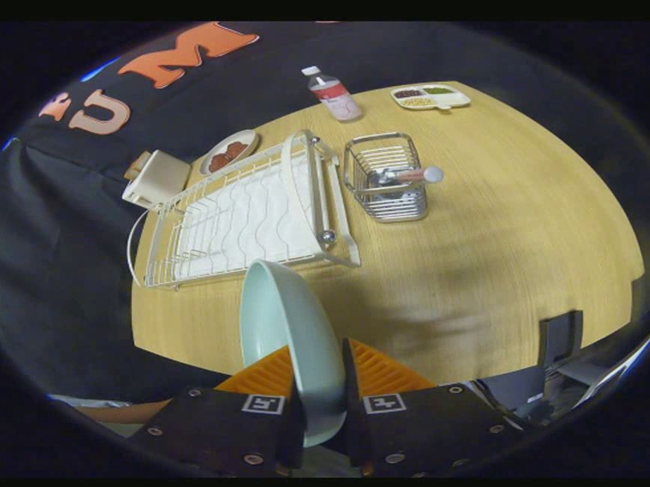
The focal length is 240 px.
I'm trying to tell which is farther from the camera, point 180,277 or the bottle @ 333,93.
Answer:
Point 180,277
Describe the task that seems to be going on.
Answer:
The gripper is holding a light teal bowl near a dish rack, seemingly to put it in the rack.
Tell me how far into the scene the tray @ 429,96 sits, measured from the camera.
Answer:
36.8 cm
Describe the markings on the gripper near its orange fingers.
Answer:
Black-and-white square fiducial markers
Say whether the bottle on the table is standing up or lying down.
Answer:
The bottle is standing upright.
